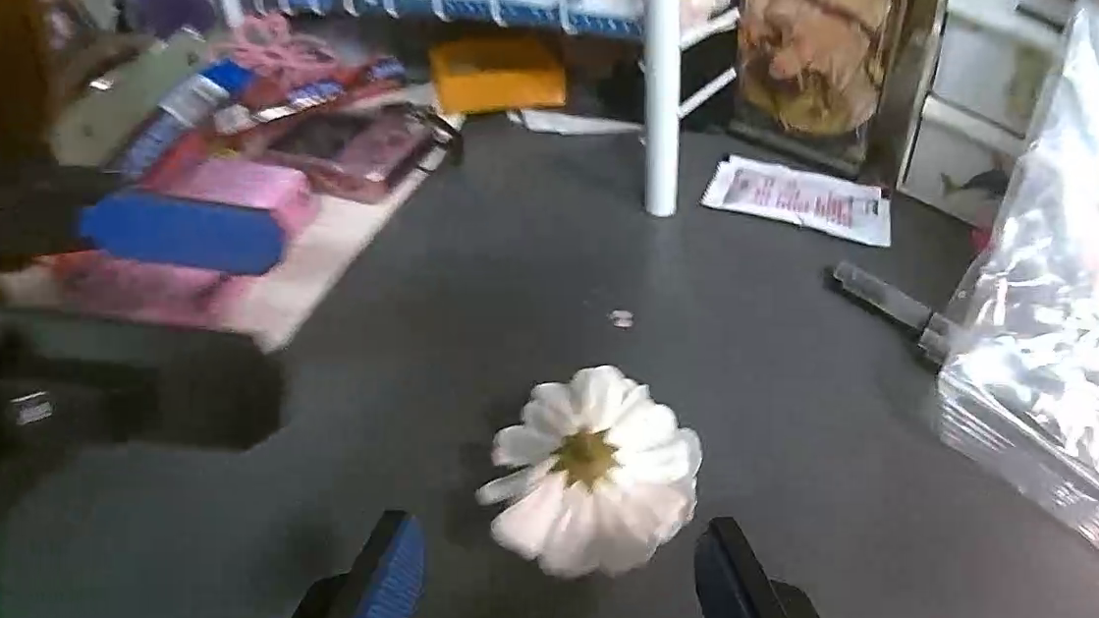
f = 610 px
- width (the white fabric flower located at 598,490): 5 cm
